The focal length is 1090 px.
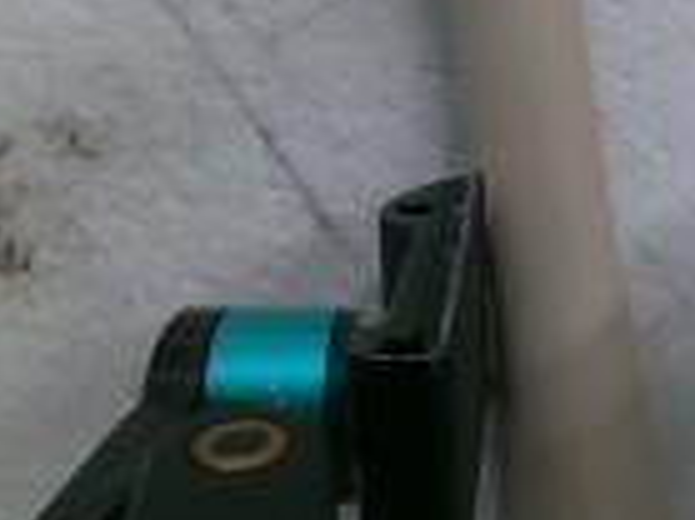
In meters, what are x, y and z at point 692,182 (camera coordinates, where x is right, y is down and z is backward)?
(0.038, -0.009, -0.115)

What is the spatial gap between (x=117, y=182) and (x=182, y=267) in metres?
0.011

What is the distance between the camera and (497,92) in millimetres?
101

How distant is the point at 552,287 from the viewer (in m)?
0.096

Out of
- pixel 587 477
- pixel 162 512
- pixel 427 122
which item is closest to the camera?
pixel 162 512

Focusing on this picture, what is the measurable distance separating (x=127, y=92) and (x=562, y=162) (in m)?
0.046

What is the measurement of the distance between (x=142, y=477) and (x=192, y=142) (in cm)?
5.2

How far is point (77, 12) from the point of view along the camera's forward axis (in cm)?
11.7

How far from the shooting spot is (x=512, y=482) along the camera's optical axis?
9.6 centimetres

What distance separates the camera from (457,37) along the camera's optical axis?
0.113 m

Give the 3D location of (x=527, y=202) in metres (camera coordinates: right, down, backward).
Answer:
(0.016, -0.005, -0.097)

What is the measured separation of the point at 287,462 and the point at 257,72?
0.057 meters

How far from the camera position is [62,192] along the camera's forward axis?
11.3 cm

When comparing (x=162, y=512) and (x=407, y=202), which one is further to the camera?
(x=407, y=202)

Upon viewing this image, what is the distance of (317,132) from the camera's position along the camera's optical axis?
11.5 centimetres

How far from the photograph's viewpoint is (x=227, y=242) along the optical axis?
0.113 metres

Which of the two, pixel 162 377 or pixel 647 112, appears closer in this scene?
pixel 162 377

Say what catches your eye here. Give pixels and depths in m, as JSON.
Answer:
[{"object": "handle", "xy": [532, 127], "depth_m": 0.097}]
